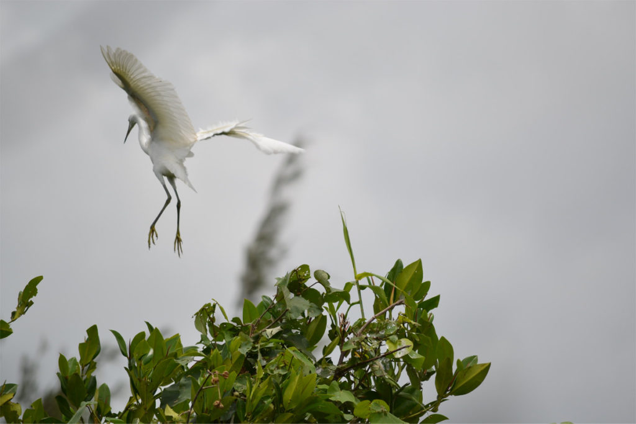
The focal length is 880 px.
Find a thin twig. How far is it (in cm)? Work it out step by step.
Location: (367, 361)
Endpoints: (334, 374), (408, 345)
Apparent size = √((408 - 334)² + (374 - 345)²) = 79 px
Actual size ≈ 17.6 cm
Distance = focal length × actual size / apparent size = 880 × 17.6 / 79 = 196.1 cm
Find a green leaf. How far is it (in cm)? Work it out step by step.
Location: (348, 240)
Endpoints: (339, 208), (355, 274)
Apparent size = √((355 - 339)² + (274 - 208)²) = 68 px
Actual size ≈ 15.4 cm
Distance = focal length × actual size / apparent size = 880 × 15.4 / 68 = 199.3 cm
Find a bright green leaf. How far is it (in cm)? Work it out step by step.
Location: (89, 346)
Endpoints: (84, 365), (96, 325)
Apparent size = √((96 - 84)² + (365 - 325)²) = 42 px
Actual size ≈ 10.4 cm
Distance = focal length × actual size / apparent size = 880 × 10.4 / 42 = 217.9 cm
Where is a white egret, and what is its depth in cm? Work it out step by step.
Location: (170, 128)
Endpoints: (102, 48), (195, 190)
Apparent size = √((195 - 102)² + (190 - 48)²) = 170 px
Actual size ≈ 57.9 cm
Distance = focal length × actual size / apparent size = 880 × 57.9 / 170 = 299.7 cm
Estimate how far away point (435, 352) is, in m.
1.98
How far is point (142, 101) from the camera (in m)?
2.98
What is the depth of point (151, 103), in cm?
298.0
